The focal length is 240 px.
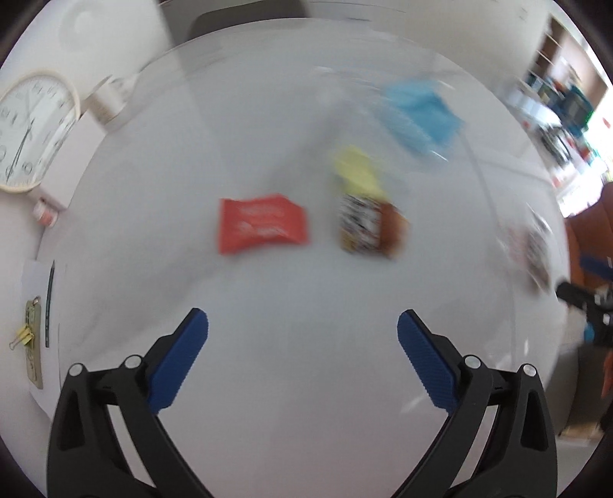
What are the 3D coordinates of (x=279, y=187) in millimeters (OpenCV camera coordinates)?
(-23, -67, 241)

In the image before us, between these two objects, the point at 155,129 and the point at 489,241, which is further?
the point at 155,129

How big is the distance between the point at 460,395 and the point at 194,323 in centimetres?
10.9

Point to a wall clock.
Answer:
(33, 130)

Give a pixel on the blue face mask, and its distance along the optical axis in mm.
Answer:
[420,111], 226 mm

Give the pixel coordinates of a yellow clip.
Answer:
[23, 339]

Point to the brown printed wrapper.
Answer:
(372,228)

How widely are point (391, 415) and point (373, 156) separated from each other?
10.62 inches

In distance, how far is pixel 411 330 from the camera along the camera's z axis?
94 millimetres

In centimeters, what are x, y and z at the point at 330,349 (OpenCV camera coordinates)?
(2.4, 8.2, 18.3)

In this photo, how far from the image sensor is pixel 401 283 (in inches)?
7.84

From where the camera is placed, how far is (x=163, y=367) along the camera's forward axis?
64 mm

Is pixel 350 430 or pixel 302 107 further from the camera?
pixel 302 107

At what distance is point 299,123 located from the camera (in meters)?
0.278

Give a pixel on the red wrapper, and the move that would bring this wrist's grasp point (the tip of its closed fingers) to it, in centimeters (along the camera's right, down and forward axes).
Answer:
[263,224], offset (-3.3, -5.7, 7.4)

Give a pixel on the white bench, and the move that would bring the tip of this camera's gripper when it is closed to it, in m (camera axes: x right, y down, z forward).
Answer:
(287, 299), offset (-0.011, 0.007, 0.070)

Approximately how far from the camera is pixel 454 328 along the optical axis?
7.08 inches

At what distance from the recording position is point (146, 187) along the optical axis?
258 mm

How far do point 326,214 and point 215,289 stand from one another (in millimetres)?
128

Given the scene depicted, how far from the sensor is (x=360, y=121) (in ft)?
0.901

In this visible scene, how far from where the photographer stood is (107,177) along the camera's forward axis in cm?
27.9

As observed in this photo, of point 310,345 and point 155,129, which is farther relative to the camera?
point 155,129
